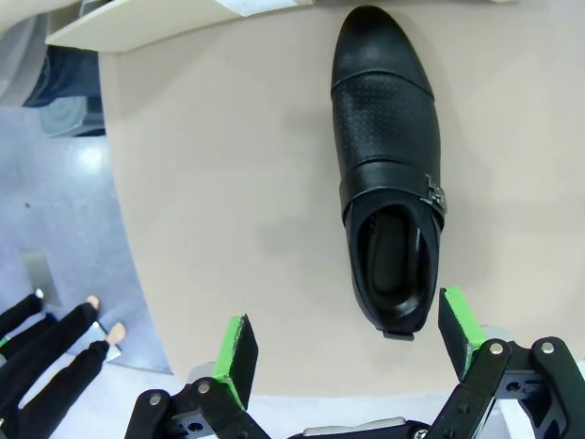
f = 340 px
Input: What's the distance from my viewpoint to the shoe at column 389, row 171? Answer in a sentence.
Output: Along the camera's viewing axis, the shoe at column 389, row 171 is 22 centimeters out.
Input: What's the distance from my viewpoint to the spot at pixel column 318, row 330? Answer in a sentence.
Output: Along the camera's viewing axis, the spot at pixel column 318, row 330 is 37 centimeters out.
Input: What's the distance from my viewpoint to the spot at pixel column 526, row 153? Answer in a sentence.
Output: Along the camera's viewing axis, the spot at pixel column 526, row 153 is 28 centimeters out.
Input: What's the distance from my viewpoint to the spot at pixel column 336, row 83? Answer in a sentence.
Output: Along the camera's viewing axis, the spot at pixel column 336, row 83 is 26 centimeters out.
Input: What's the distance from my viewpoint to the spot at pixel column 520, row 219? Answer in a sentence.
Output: Along the camera's viewing axis, the spot at pixel column 520, row 219 is 30 centimeters out.
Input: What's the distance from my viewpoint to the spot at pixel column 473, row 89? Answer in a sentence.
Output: Along the camera's viewing axis, the spot at pixel column 473, row 89 is 27 centimeters out.
